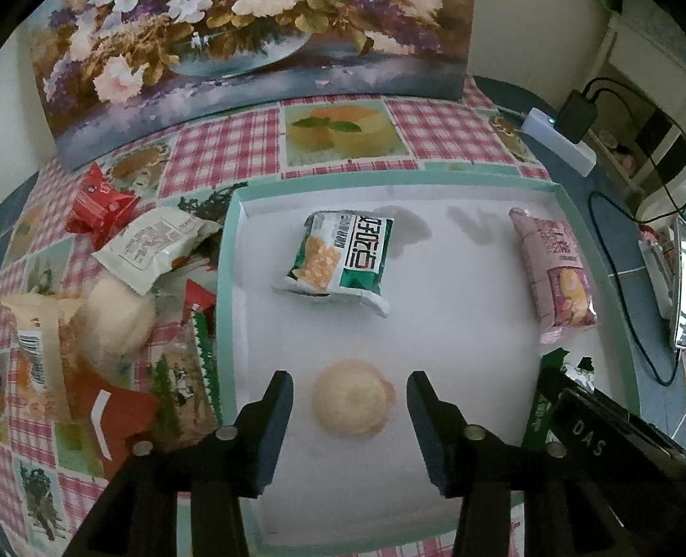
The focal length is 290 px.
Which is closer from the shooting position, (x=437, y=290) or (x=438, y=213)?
(x=437, y=290)

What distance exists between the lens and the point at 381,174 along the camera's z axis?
0.670 feet

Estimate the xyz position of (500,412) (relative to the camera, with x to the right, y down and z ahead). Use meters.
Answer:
(0.102, 0.084, 0.152)

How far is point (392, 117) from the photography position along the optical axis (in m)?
0.286

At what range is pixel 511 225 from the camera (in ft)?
0.715

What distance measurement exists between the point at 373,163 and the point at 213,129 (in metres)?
0.190

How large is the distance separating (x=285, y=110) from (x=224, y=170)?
11.3 cm

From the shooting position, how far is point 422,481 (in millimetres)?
135

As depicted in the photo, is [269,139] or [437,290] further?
[269,139]

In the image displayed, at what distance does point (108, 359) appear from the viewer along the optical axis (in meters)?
0.163

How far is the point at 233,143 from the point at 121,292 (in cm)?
18.8

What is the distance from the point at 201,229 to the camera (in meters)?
0.197

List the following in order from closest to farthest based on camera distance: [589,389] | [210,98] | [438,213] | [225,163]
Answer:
1. [589,389]
2. [438,213]
3. [225,163]
4. [210,98]

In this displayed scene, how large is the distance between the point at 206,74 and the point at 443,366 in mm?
384

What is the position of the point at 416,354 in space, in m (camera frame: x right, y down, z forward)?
(0.045, 0.047, 0.170)

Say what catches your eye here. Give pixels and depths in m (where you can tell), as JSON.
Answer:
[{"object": "round bun", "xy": [352, 404]}, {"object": "tray", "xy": [448, 188], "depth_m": 0.219}]

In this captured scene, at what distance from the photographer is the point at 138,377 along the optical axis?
6.27 inches

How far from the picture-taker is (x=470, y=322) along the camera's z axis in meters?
0.180
